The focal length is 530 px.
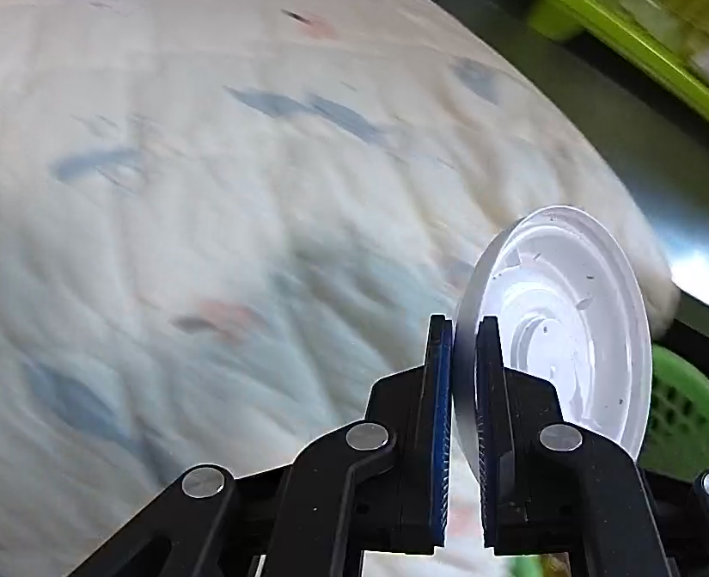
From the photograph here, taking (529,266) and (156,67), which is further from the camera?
(156,67)

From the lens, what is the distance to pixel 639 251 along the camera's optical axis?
33.1 cm

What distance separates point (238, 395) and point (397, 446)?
0.433ft

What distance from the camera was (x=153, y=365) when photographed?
199mm

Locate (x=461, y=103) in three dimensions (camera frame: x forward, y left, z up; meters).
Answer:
(0.327, -0.068, 0.121)

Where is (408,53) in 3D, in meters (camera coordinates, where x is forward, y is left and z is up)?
(0.339, -0.034, 0.161)

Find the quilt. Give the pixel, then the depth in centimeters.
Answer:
(134, 125), 24.3 centimeters

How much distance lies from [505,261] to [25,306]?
7.30 inches

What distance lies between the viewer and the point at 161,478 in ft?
0.59

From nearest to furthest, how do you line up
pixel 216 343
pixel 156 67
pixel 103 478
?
pixel 103 478 → pixel 216 343 → pixel 156 67

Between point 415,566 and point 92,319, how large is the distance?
0.16m

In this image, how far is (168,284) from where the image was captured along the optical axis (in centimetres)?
21.5

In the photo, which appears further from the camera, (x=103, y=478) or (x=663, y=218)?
(x=663, y=218)

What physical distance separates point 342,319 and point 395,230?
0.06 meters

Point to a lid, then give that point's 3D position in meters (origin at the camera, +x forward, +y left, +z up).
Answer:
(564,322), at (0.143, -0.059, -0.011)

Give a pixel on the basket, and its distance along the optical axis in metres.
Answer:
(688, 408), 0.397 metres

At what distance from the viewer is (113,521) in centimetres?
16.7

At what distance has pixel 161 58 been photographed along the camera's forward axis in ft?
0.88

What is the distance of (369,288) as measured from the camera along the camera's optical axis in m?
0.24

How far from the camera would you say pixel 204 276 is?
223mm
